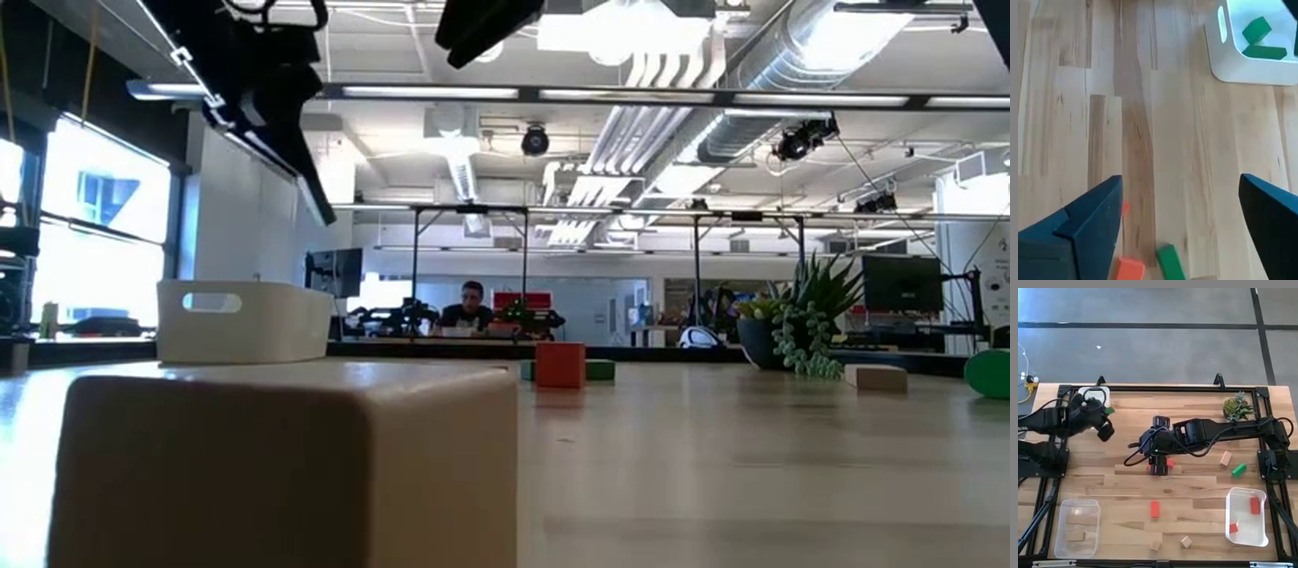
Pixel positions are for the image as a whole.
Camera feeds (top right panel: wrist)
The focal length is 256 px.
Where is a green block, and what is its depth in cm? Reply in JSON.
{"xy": [1169, 262], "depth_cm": 31.9}
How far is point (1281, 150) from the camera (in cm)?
42.7
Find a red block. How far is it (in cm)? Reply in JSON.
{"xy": [1130, 269], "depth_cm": 29.0}
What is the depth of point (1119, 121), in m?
0.360
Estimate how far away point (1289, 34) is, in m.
0.486
